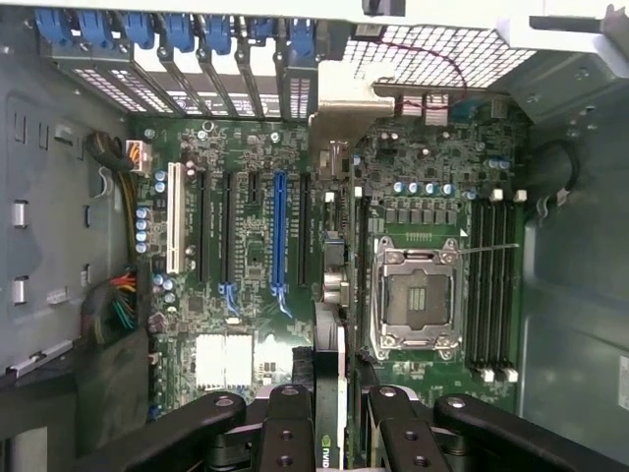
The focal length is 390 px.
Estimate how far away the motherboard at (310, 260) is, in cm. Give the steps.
True size ≈ 30.7 cm
Edge pixels: (150, 262), (520, 258)
Apparent size = √((520 - 150)² + (262 - 258)²) = 370 px
Distance from the camera = focal length · true size / apparent size = 390 · 30.7 / 370 = 32.4 cm
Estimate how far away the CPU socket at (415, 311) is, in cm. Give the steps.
True size ≈ 8.2 cm
Edge pixels: (415, 348), (417, 249)
Apparent size = √((417 - 415)² + (348 - 249)²) = 99 px
Distance from the camera = focal length · true size / apparent size = 390 · 8.2 / 99 = 32.3 cm
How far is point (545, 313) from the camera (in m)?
0.298
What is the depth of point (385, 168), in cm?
31.9
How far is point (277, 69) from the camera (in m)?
0.211
